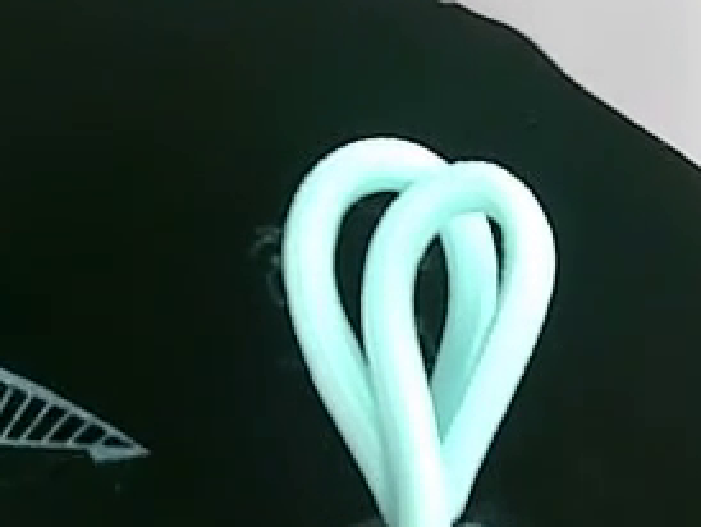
What's the z-distance of the spot at [98, 239] from the camera?
Roughly 54.4 cm.
So how far away from us is the spot at [277, 31] in this picture?
Roughly 63.4 cm from the viewpoint.
What's the straight distance from the spot at [98, 239] over to the spot at [587, 6]?
I'd say 25.3 cm.
